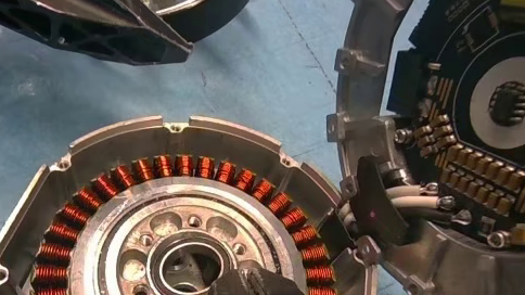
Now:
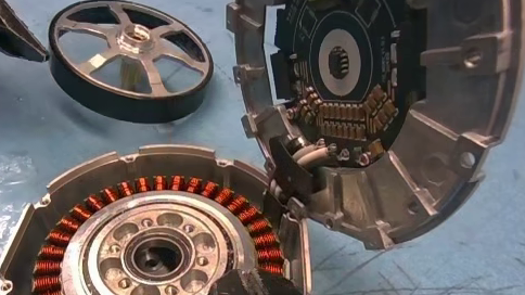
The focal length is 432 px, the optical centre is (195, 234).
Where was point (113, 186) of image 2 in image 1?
[149, 157]
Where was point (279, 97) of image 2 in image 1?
[390, 107]
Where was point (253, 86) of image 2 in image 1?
[357, 82]
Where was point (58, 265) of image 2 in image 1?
[67, 252]
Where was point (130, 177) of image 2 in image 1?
[171, 150]
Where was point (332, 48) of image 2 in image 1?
[507, 81]
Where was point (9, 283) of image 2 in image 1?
[4, 271]
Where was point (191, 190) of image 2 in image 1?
[242, 187]
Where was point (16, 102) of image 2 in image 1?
hidden
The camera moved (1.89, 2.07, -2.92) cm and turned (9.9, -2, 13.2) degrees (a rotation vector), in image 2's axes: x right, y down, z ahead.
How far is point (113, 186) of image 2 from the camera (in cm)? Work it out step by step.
In image 1: (149, 157)
Lens distortion: small
Without the rotation = (149, 157) rotated by (-9.9, 2, -13.2) degrees = (157, 242)
Shift in y = 242 - 186 = 56 px
Pixels from centre = 242 - 234 = 8 px
Depth = (focal length * move down - pixels from centre * move ahead) / shift = (432 * 2.07 - 8 * (-2.92)) / 56 = (894.24 - (-23.36)) / 56 = 917.6 / 56 = 16.4 cm
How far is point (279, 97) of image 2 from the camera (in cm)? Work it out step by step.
In image 1: (390, 107)
Lens distortion: small
Without the rotation = (390, 107) rotated by (-9.9, 2, -13.2) degrees = (374, 142)
Shift in x = 374 - 279 = 95 px
Pixels from centre = 374 - 195 = 179 px
Depth = (focal length * move right - pixels from centre * move ahead) / shift = (432 * 1.89 - 179 * (-2.92)) / 95 = (816.48 - (-522.68)) / 95 = 1339.16 / 95 = 14.1 cm
